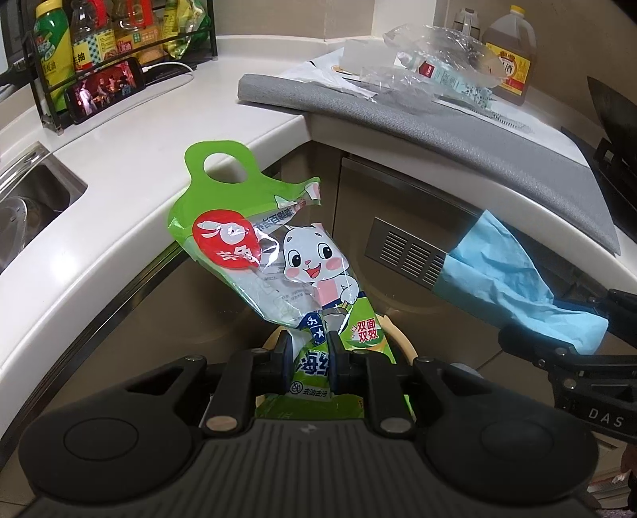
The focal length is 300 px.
what depth is the spot at pixel x=424, y=280 at
Report lengths in cm. 42.8 cm.
Compute the depth of the green wrapper @ x=279, y=255 in camera coordinates. Report lengths in cm. 16.9 cm.
Please estimate how far the spot at pixel x=142, y=395 lies from the spot at pixel x=424, y=280. Report lengths in cm. 42.3 cm.
Which one is deeper in the image, the spot at pixel x=539, y=172 or the spot at pixel x=489, y=44? The spot at pixel x=489, y=44.
What distance separates the spot at pixel x=151, y=125 from the camera, in cm? 31.5 cm.
Less than 10 cm between the lens and the spot at pixel x=121, y=190? Yes or no? No.
